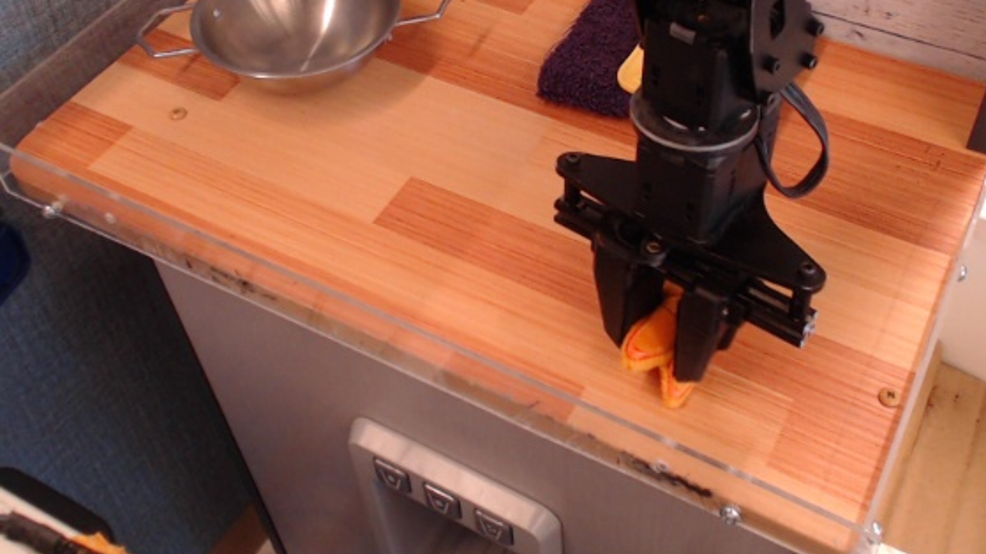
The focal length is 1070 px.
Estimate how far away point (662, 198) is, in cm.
35.0
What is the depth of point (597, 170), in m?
0.381
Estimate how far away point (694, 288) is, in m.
0.373
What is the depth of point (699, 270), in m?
0.368
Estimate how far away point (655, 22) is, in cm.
31.3
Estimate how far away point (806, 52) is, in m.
0.329
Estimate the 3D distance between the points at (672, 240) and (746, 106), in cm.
5.3
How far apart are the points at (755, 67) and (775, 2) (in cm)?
2.0
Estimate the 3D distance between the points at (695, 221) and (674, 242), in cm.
1.3
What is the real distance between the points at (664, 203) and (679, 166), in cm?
1.9
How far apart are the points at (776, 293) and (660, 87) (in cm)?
8.7
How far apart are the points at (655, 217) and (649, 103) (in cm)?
4.5
